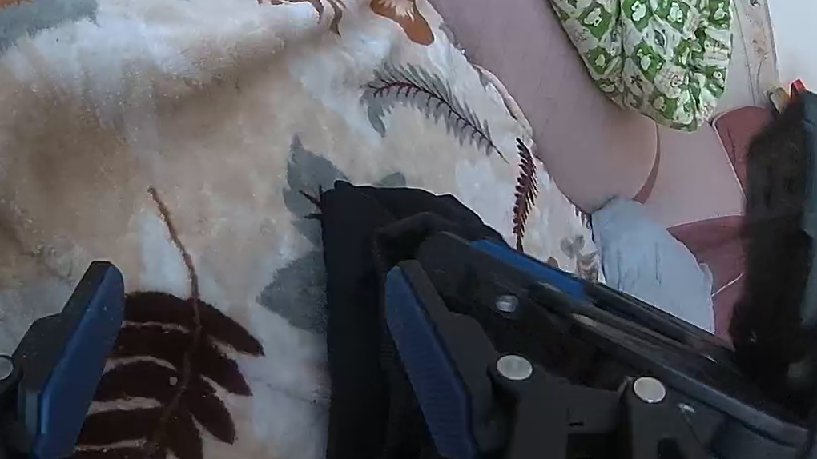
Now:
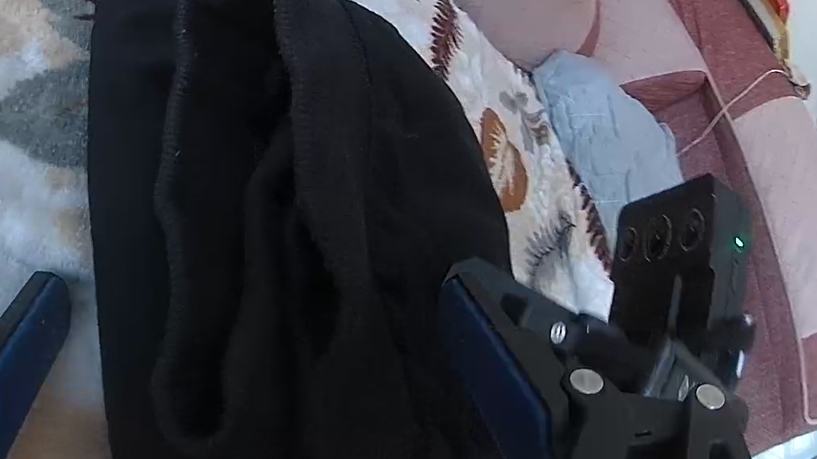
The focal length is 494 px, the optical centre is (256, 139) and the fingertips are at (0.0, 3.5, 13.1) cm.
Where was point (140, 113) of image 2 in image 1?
[362, 305]
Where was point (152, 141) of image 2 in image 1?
[374, 323]
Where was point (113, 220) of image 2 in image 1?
[346, 370]
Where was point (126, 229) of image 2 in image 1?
[354, 376]
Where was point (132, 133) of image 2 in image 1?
[357, 318]
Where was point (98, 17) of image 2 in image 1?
[324, 221]
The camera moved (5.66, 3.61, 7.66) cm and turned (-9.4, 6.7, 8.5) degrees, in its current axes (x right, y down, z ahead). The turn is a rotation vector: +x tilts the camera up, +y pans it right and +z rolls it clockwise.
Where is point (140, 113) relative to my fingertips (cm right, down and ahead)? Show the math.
Match in image 1: (362, 305)
Lens distortion: small
Corrected for the turn = (362, 305) rotated by (9.4, -6.7, -8.5) degrees = (316, 205)
Disparity in x = 316 − 140 = 176 px
Pixels from centre = 316 − 256 = 60 px
Depth = (focal length × move right − pixels from centre × move ahead) / disparity = (494 × 5.66 − 60 × 7.66) / 176 = (2796.04 − 459.6) / 176 = 2336.44 / 176 = 13.3 cm
Right of the camera = (x − centre x) × depth / focal length = (140 − 256) × 13.3 / 494 = -3.1 cm
Down from the camera = (y − centre y) × depth / focal length = (113 − 139) × 13.3 / 494 = -0.7 cm
Offset = (right, down, depth) − fingertips = (-3.1, -0.7, 13.3) − (0.0, 3.5, 13.1) = (-3.1, -4.2, 0.2) cm
Is that point where the fingertips would close? no
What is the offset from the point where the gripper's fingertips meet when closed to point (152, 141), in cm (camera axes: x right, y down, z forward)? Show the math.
Match in image 1: (374, 323)
Lens distortion: too large to triangulate
Estimated depth ≈ 12.1 cm
Right of the camera = (x − centre x) × depth / focal length = (152 − 256) × 12.1 / 494 = -2.5 cm
Down from the camera = (y − centre y) × depth / focal length = (141 − 139) × 12.1 / 494 = 0.0 cm
Offset = (right, down, depth) − fingertips = (-2.5, 0.0, 12.1) − (0.0, 3.5, 13.1) = (-2.5, -3.5, -1.0) cm
Is that point where the fingertips would close? no
